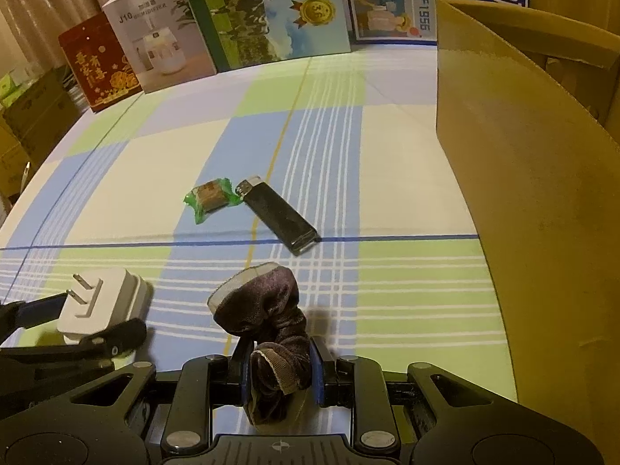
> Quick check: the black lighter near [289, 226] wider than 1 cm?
yes
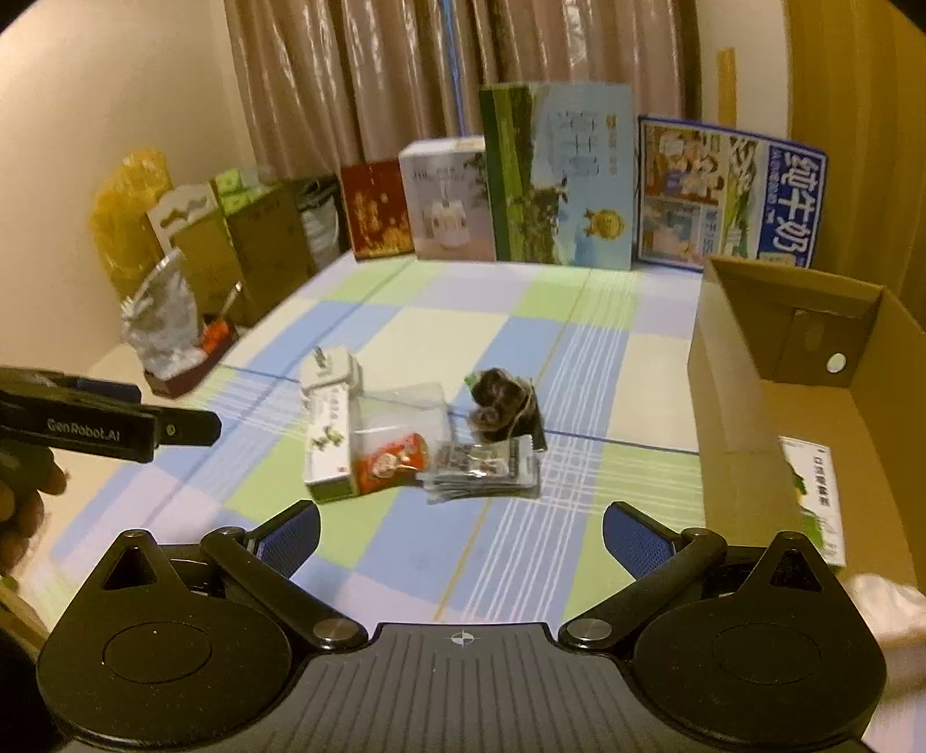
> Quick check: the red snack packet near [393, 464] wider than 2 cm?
yes
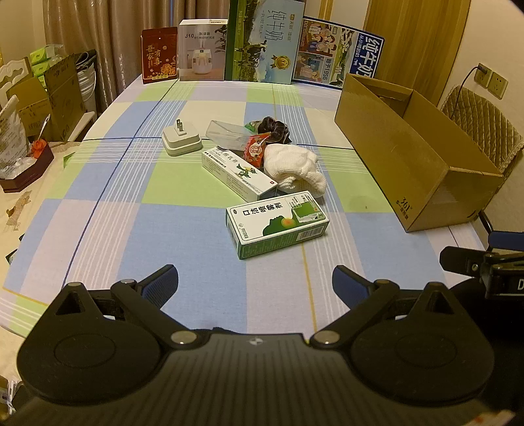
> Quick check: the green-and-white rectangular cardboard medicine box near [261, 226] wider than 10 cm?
no
